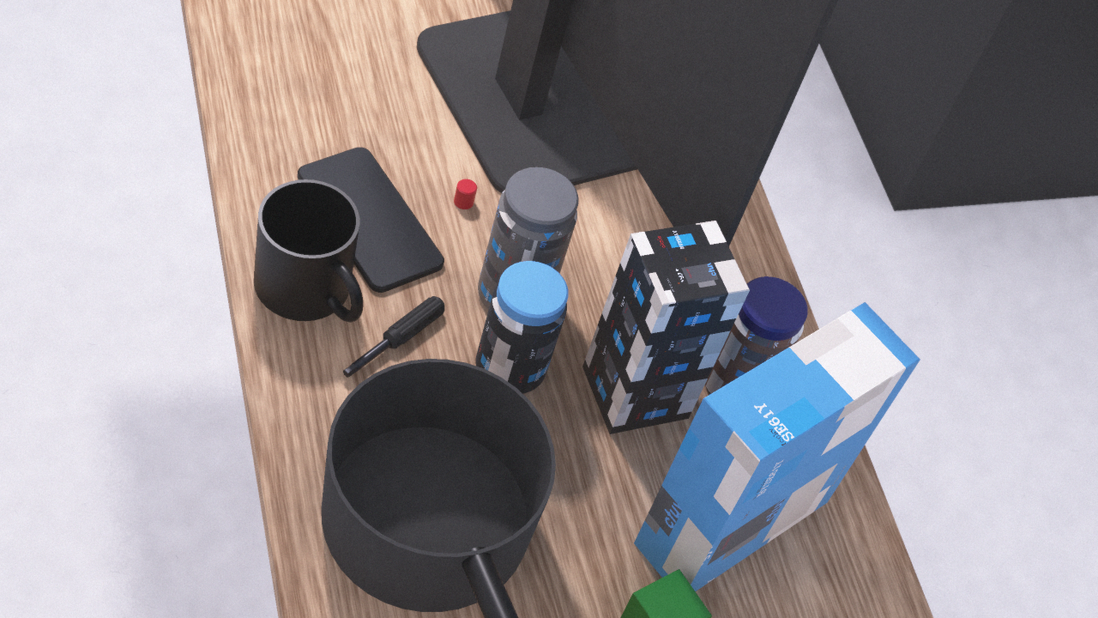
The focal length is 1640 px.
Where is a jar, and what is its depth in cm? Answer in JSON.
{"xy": [529, 225], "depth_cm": 131.2}
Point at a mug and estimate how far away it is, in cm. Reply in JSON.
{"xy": [307, 232], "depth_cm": 140.6}
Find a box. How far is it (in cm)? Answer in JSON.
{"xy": [663, 325], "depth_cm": 124.7}
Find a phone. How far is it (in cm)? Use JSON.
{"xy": [383, 221], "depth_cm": 144.5}
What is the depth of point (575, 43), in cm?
146.0
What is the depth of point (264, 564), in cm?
219.4
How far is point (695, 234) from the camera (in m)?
1.268
